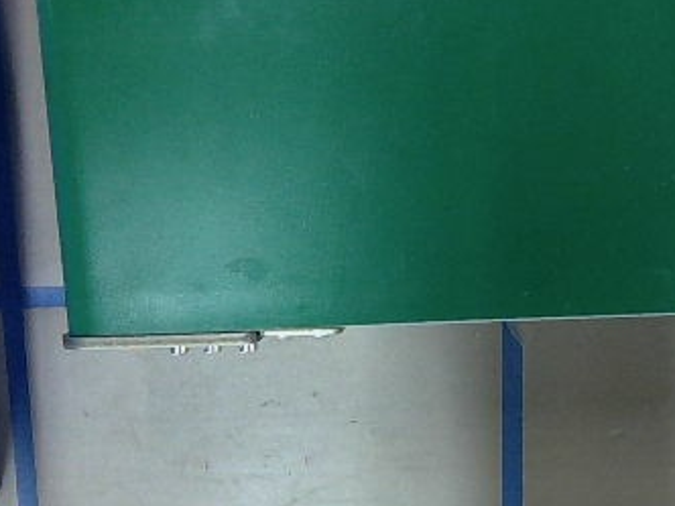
In the actual world, the point at (x=586, y=439) is how far from the point at (x=533, y=143) in millimeters? Answer in JSON.
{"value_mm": 160}
how far away is the point at (x=320, y=309) from the camera in this shot
Report lengths in millimeters. Answer in JSON.
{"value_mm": 383}
Say which is nearer to the lens: the point at (x=533, y=143) or the point at (x=661, y=466). Answer in JSON.
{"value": "point at (x=533, y=143)"}
